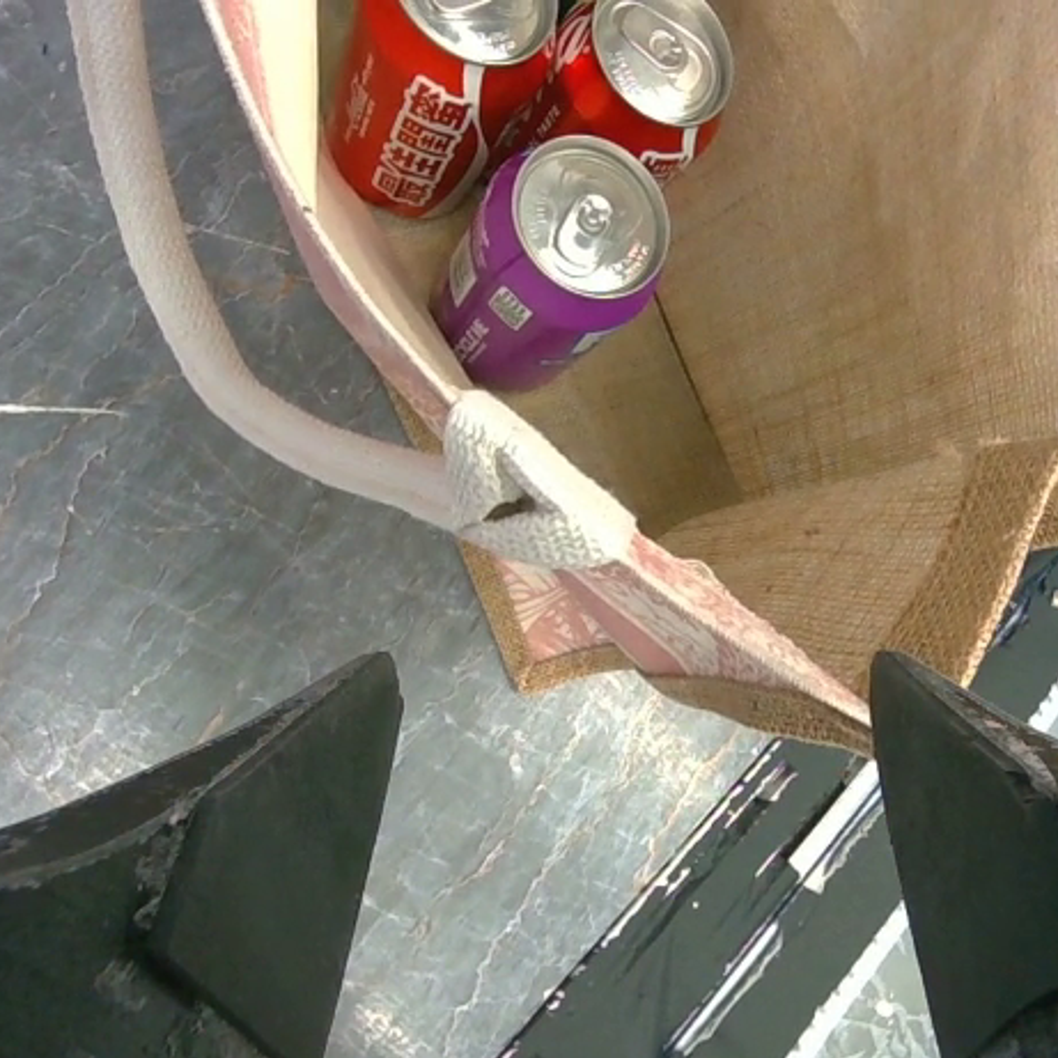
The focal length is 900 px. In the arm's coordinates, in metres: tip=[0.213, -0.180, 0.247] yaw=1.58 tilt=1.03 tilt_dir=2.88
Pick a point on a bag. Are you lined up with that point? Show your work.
Bag: at (962, 331)
Spot straight below the gripper: (402, 648)
Error right in the image ~ 0.147 m
Error up in the image ~ 0.100 m
Image right, in the arm's axes = (cos(yaw), sin(yaw)) = (cos(1.58), sin(1.58)) = (-0.009, 1.000)
Image up, in the arm's axes = (-sin(yaw), cos(yaw)) = (-1.000, -0.009)
Move = error right * image right + error up * image up = 0.147 * (-0.009, 1.000) + 0.100 * (-1.000, -0.009) = (-0.101, 0.146) m
New position = tip + move = (0.213, -0.180) + (-0.101, 0.146) = (0.112, -0.034) m
Length of the move = sqrt((-0.101)**2 + 0.146**2) = 0.178 m
Lined up (within 0.02 m)? 0.178 >= 0.02, so no
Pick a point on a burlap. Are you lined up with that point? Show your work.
Burlap: at (907, 372)
Spot straight below the gripper: (402, 648)
Error right in the image ~ 0.152 m
Error up in the image ~ 0.096 m
Image right, in the arm's axes = (cos(yaw), sin(yaw)) = (cos(1.58), sin(1.58)) = (-0.009, 1.000)
Image up, in the arm's axes = (-sin(yaw), cos(yaw)) = (-1.000, -0.009)
Move = error right * image right + error up * image up = 0.152 * (-0.009, 1.000) + 0.096 * (-1.000, -0.009) = (-0.097, 0.151) m
New position = tip + move = (0.213, -0.180) + (-0.097, 0.151) = (0.116, -0.029) m
Length of the move = sqrt((-0.097)**2 + 0.151**2) = 0.179 m
Lined up (within 0.02 m)? 0.179 >= 0.02, so no
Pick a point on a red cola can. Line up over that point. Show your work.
Red cola can: at (437, 74)
Spot straight below the gripper: (402, 648)
Error right in the image ~ -0.010 m, after correcting for the viewing angle (in raw pixels, the point is right of the landing spot)
Error up in the image ~ 0.178 m
Image right, in the arm's axes = (cos(yaw), sin(yaw)) = (cos(1.58), sin(1.58)) = (-0.009, 1.000)
Image up, in the arm's axes = (-sin(yaw), cos(yaw)) = (-1.000, -0.009)
Move = error right * image right + error up * image up = -0.010 * (-0.009, 1.000) + 0.178 * (-1.000, -0.009) = (-0.178, -0.012) m
New position = tip + move = (0.213, -0.180) + (-0.178, -0.012) = (0.035, -0.192) m
Length of the move = sqrt((-0.178)**2 + (-0.012)**2) = 0.178 m
Lined up before moving (within 0.02 m)? 0.178 >= 0.02, so no
